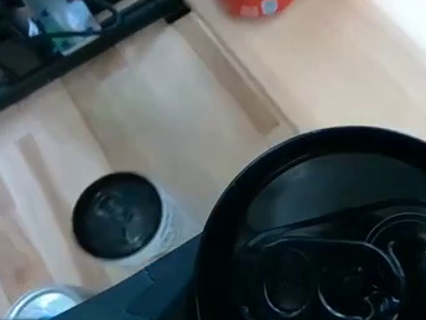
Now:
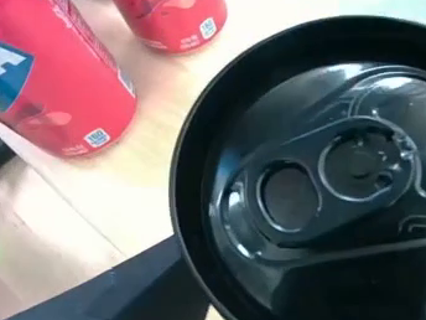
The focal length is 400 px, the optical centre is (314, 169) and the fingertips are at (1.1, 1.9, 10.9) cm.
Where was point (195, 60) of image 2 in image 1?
out of view
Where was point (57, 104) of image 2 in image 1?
out of view
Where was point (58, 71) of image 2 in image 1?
out of view
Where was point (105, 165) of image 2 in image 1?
[265, 32]
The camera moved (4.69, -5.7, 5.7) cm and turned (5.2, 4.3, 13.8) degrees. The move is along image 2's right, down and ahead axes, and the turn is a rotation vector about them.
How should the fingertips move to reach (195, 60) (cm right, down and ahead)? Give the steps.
In image 1: out of view, so can't triangulate
Estimated depth ≈ 26.0 cm
Right of the camera = (x − centre x) × depth / focal length = (195 − 314) × 26.0 / 400 = -7.7 cm
Down from the camera = (y − centre y) × depth / focal length = (60 − 169) × 26.0 / 400 = -7.1 cm
Offset = (right, down, depth) − fingertips = (-7.7, -7.1, 26.0) − (1.1, 1.9, 10.9) = (-8.8, -9.0, 15.1) cm
Between the fingers? no
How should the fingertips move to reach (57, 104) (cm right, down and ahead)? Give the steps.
In image 1: out of view, so can't triangulate
Estimated depth ≈ 19.1 cm
Right of the camera = (x − centre x) × depth / focal length = (57 − 314) × 19.1 / 400 = -12.3 cm
Down from the camera = (y − centre y) × depth / focal length = (104 − 169) × 19.1 / 400 = -3.1 cm
Offset = (right, down, depth) − fingertips = (-12.3, -3.1, 19.1) − (1.1, 1.9, 10.9) = (-13.4, -5.0, 8.2) cm
Between the fingers? no
